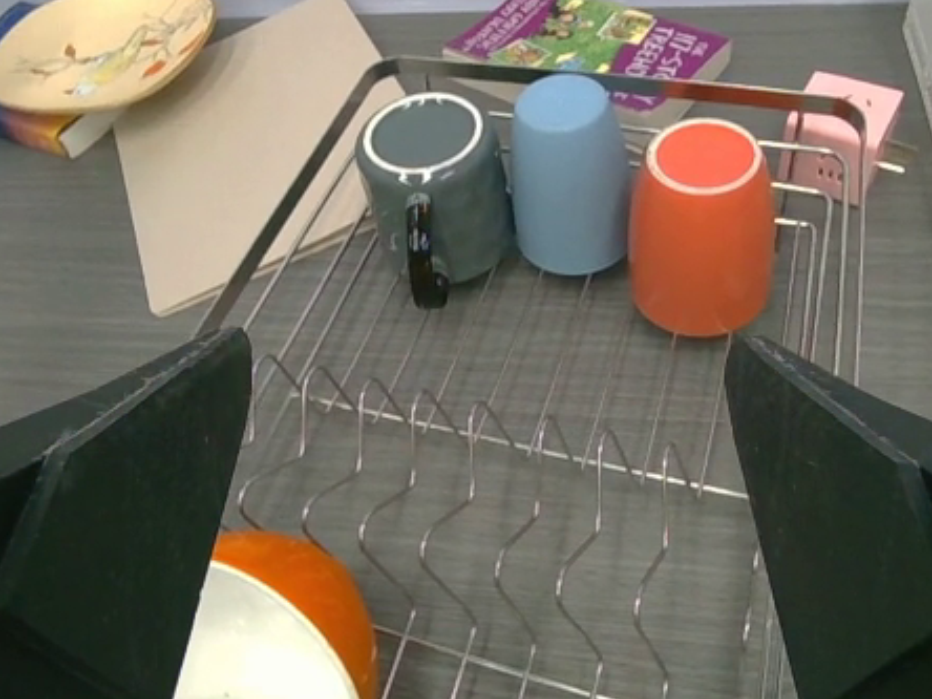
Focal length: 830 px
[INFO] end effector tip to the orange cup at x=700, y=221 distance: 283 millimeters.
[INFO] the dish rack at x=509, y=456 sideways correction: Right by 7 millimeters.
[INFO] L/R offset from the fingertips to the light-blue cup at x=569, y=154: Right by 39 millimeters.
[INFO] the grey mug at x=429, y=152 L-R distance from jaws: Left by 39 millimeters.
[INFO] the dish rack at x=509, y=456 forward distance from tips along the approach axis: 129 millimeters.
[INFO] TCP to the grey mug at x=429, y=152 along tool axis: 264 millimeters.
[INFO] gripper approach offset of the light-blue cup at x=569, y=154: 251 millimeters.
